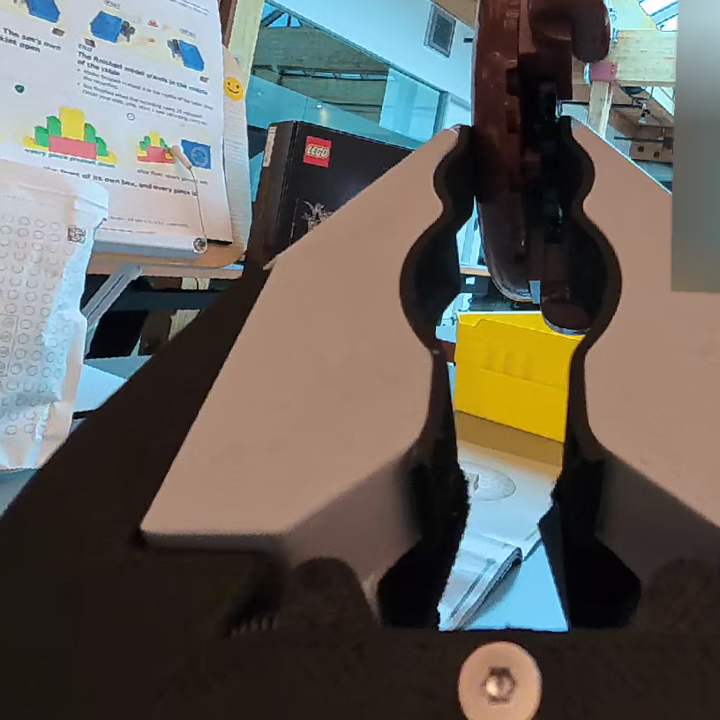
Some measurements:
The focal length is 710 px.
The spot at (527, 475) is how far from the camera, in cm? Tell me briefly.
It's about 59.4 centimeters away.
Between the spot at (565, 39) and the spot at (654, 384), what's closest to the camera? Tell me briefly.
The spot at (654, 384) is closer to the camera.
Camera-to-spot at (433, 550) range, in cm? Tell me briefly.
I'd say 41.4 centimeters.
What's the straight distance from the spot at (491, 520) over to the spot at (565, 39), in cm? Tell me briefly.
~41.7 centimeters
